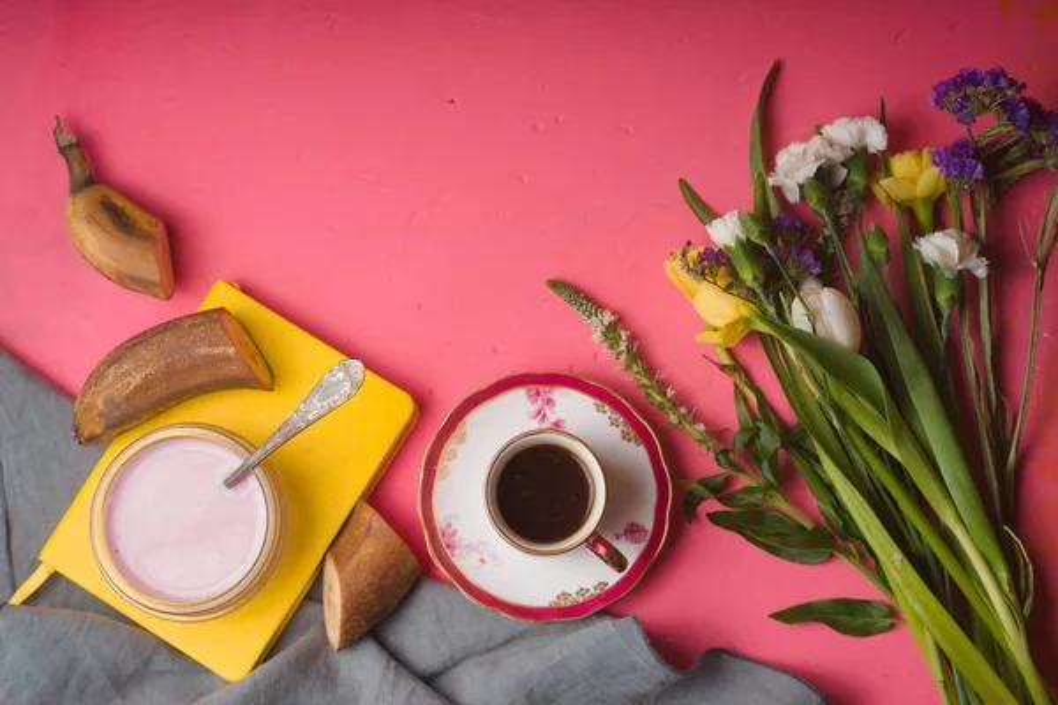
> What's the minimum gripper opening that fits around the yellow notebook?
0.117 m
> Is the floral patterned saucer small enough across to fit a 0.058 m opening? Yes or no?
no
> open gripper how much for the white coffee cup?
0.062 m
> What is the length of the white coffee cup at its widest or tallest, whichever is longer?
0.088 m
> Based on this photo, what's the distance between the floral patterned saucer @ x=514, y=566 and the metal spoon @ x=307, y=413?
0.138 m
